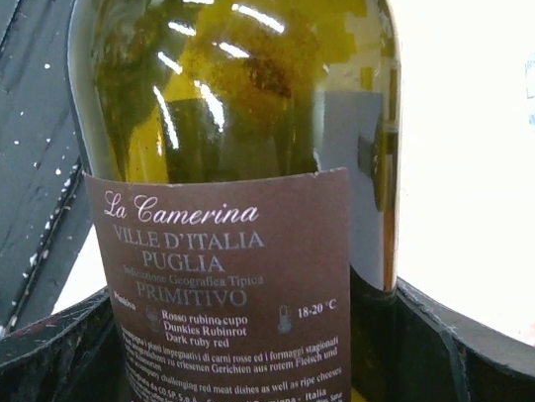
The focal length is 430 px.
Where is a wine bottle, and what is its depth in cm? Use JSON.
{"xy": [235, 73], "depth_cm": 7.1}
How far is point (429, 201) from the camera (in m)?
0.319
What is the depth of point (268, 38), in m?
0.071
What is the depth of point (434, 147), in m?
0.309
